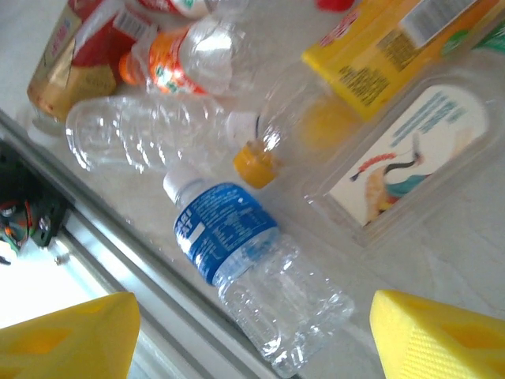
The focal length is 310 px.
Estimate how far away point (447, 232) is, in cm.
18.8
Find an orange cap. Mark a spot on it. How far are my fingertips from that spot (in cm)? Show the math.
Where the fingertips would meet: pixel (253, 307), depth ≈ 9.3 cm
Orange cap: pixel (255, 166), depth ≈ 20.9 cm
Ahead = object depth - fingertip depth = 20.9 - 9.3 = 11.6 cm
Right of the fingertips ≈ 0.3 cm
Down from the fingertips ≈ -5.1 cm
Straight-line distance = √(ahead² + right² + down²) = √(11.6² + 0.3² + (-5.1)²) = 12.7 cm
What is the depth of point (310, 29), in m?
0.237
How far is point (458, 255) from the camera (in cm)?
18.5
